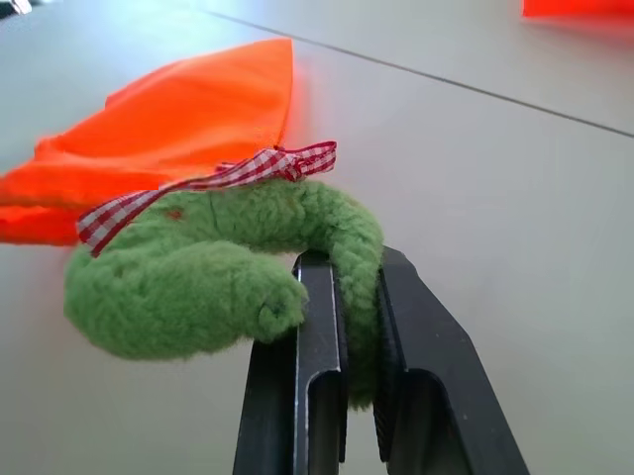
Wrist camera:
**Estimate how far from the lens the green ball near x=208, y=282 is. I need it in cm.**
It's roughly 6.1 cm from the lens.

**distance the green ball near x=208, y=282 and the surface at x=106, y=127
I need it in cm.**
approx 24.9 cm

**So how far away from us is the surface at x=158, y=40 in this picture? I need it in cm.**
The surface at x=158, y=40 sits about 43.7 cm away.

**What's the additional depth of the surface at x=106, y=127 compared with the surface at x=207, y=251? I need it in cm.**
Estimated 19.8 cm.

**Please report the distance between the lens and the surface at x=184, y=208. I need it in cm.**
Close to 8.7 cm.

